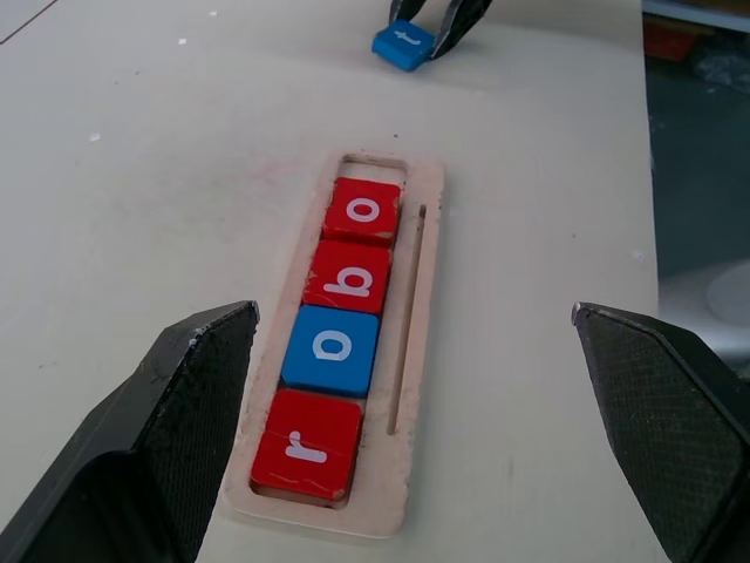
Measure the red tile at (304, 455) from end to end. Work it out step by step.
True size ≈ 3.1 cm
Edges: (297, 492), (318, 395)
Apparent size = √((318 - 297)² + (492 - 395)²) = 99 px
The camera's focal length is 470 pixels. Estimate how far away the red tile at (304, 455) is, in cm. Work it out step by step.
Depth = focal length × true size / apparent size = 470 × 3.1 / 99 = 14.7 cm
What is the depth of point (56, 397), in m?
0.164
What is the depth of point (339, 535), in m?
0.143
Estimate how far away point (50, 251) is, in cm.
19.6
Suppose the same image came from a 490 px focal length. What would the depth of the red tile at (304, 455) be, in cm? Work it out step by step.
Depth = focal length × true size / apparent size = 490 × 3.1 / 99 = 15.3 cm
